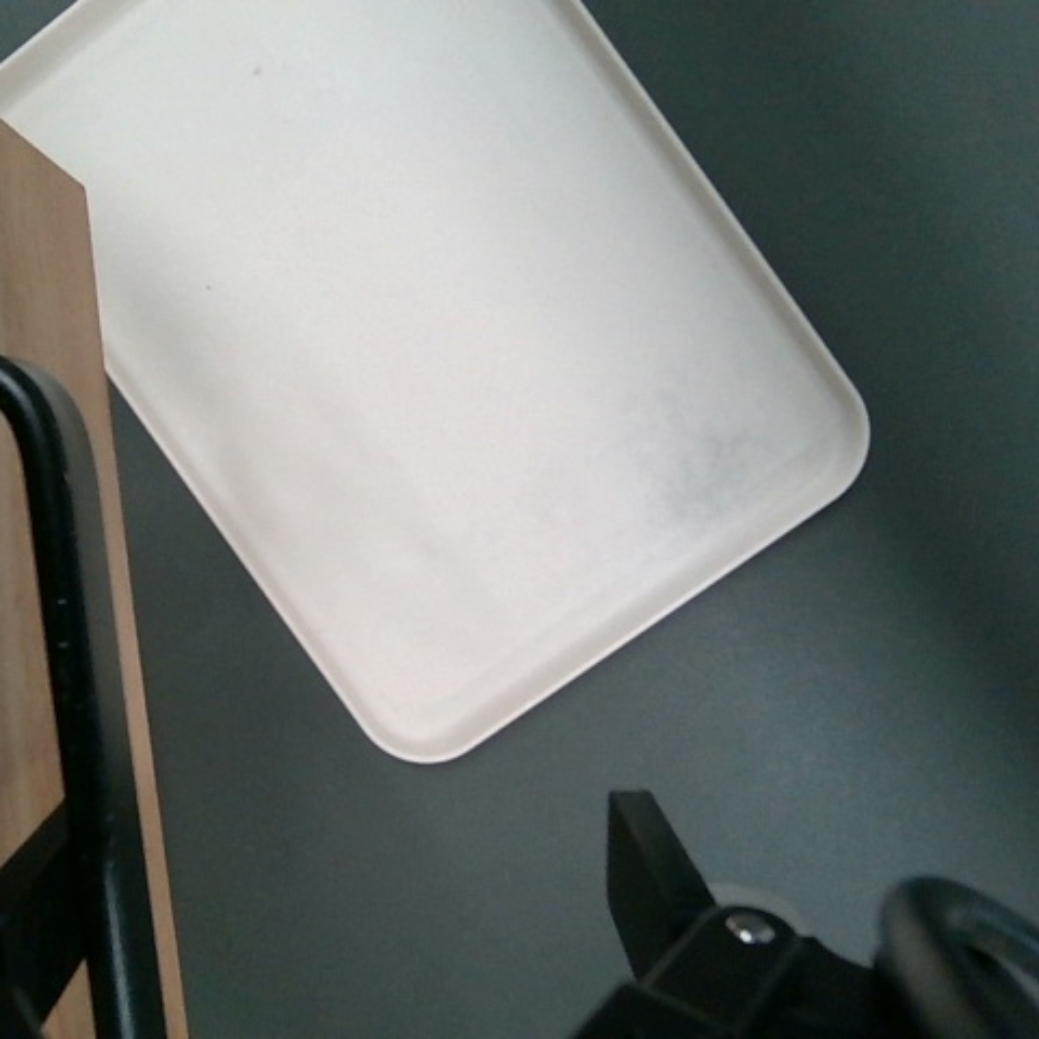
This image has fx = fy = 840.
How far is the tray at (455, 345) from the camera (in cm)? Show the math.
True span ≈ 26.9 cm
Edge pixels: (167, 456), (652, 111)
Apparent span = √((652 - 167)² + (456 - 111)²) = 595 px
Distance = focal length × true span / apparent span = 840 × 26.9 / 595 = 38.0 cm
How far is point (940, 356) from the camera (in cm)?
37.0
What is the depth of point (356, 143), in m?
0.38
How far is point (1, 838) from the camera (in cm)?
16.0
